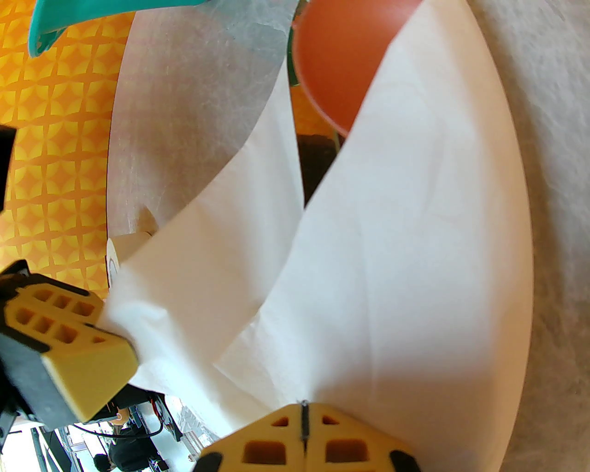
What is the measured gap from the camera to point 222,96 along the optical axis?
0.428 feet

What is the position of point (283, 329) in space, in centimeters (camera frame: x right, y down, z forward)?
(-0.5, 2.4, 9.6)

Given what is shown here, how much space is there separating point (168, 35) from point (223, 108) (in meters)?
0.150

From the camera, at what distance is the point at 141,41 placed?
26.1cm

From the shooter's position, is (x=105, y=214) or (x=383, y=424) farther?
(x=105, y=214)

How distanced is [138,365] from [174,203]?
0.114m

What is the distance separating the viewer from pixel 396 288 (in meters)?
0.064

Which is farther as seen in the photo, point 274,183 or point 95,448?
point 95,448

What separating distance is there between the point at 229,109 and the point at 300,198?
6.9cm

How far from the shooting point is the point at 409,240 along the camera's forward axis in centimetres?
6.0

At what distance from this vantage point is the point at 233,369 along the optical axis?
104mm

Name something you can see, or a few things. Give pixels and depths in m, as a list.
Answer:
- spoon (345, 56): 0.059 m

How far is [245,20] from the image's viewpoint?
11.1 centimetres

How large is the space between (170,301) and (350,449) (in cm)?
7.6

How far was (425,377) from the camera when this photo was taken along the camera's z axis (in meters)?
0.060

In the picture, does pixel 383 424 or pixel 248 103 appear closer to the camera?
pixel 383 424

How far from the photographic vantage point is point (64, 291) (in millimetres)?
110

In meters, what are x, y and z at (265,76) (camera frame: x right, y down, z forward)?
(-0.013, -0.070, 0.106)
